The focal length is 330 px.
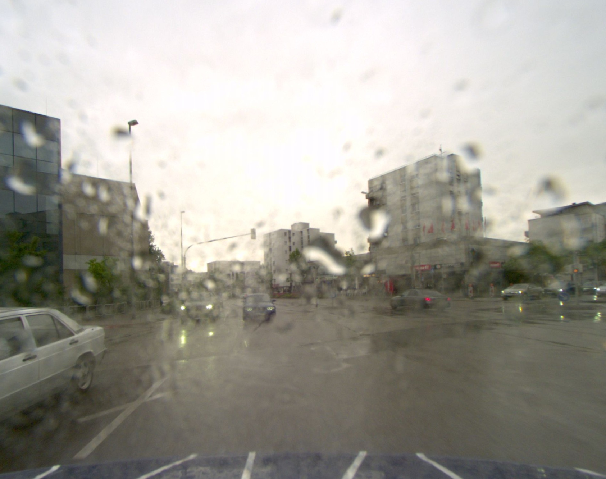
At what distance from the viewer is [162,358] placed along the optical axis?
7.31 metres

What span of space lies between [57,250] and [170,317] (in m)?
10.8

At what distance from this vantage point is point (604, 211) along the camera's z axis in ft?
274

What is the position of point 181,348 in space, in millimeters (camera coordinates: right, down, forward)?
(-3549, 3134, 8763)

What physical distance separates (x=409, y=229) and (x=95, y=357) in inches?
2521

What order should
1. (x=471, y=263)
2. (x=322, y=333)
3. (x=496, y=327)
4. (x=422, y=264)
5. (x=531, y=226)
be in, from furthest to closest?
(x=531, y=226)
(x=422, y=264)
(x=471, y=263)
(x=496, y=327)
(x=322, y=333)

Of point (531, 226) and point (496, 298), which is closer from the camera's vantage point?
point (496, 298)

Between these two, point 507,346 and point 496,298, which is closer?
point 507,346

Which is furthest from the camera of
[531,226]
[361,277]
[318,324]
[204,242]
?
[531,226]

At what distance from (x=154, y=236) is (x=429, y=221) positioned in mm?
47202

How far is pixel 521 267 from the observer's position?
50.7 metres

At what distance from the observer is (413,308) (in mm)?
22404

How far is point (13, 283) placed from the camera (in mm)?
15804

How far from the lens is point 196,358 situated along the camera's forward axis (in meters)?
7.42

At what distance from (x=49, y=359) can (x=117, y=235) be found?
3802 centimetres

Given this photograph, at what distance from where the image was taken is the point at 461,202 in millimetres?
65841

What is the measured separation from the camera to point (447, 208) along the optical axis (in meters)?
62.7

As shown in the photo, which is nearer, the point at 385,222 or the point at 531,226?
the point at 385,222

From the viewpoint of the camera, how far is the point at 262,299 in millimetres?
19440

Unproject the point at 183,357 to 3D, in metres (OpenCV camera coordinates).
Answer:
(-2.97, 2.88, 7.39)

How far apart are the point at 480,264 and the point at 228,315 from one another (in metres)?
39.8

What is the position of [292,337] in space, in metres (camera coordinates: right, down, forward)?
(-0.41, 3.41, 11.14)

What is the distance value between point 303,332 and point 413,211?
55943 mm
